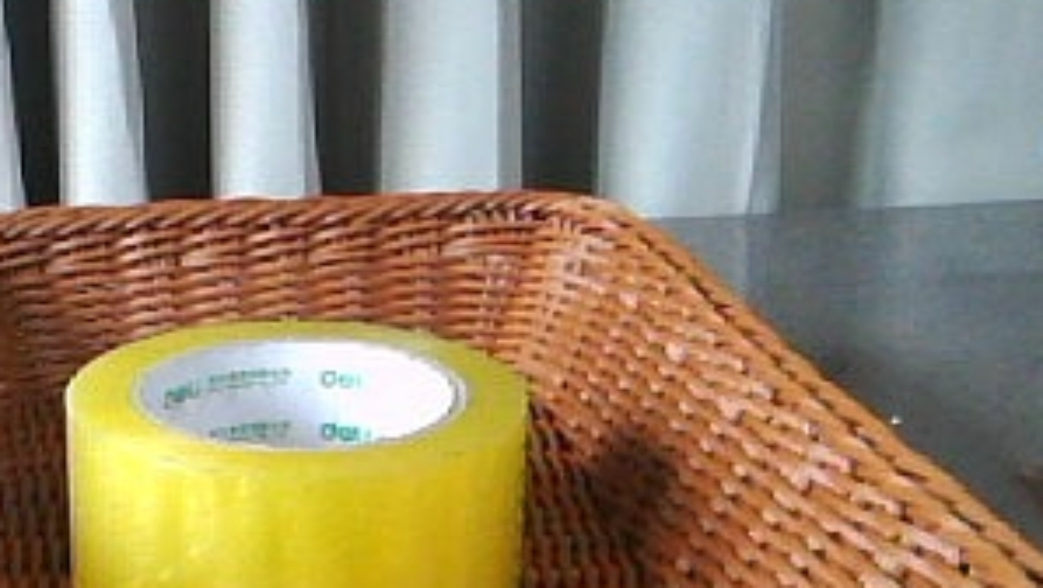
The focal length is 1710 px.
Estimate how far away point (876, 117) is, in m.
0.822
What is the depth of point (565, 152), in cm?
82.3
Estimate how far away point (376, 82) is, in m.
0.792
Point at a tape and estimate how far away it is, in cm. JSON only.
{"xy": [278, 474], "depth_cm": 35.6}
